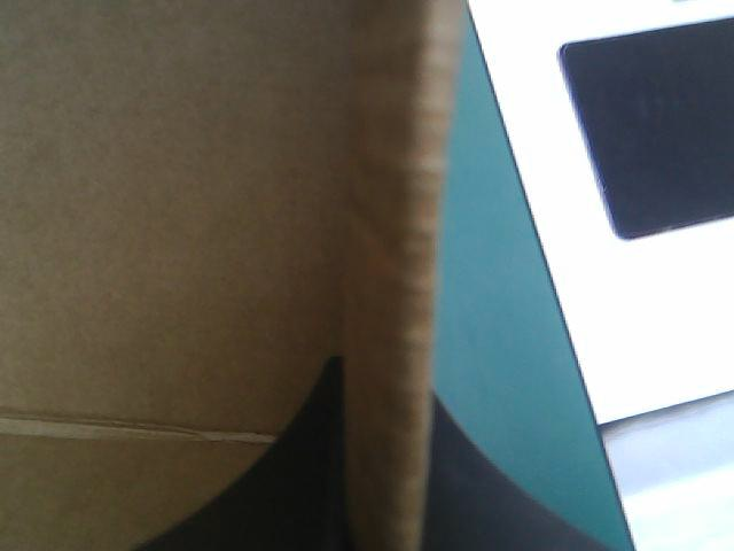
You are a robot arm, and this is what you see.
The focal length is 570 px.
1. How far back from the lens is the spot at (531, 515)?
That's 67 millimetres.
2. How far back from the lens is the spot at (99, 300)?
That's 172 millimetres.
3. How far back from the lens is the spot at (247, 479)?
That's 75 millimetres.
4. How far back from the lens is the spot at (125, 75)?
That's 166 millimetres.
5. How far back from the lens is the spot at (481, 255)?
That's 306 millimetres.
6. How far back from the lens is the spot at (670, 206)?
That's 327 millimetres.
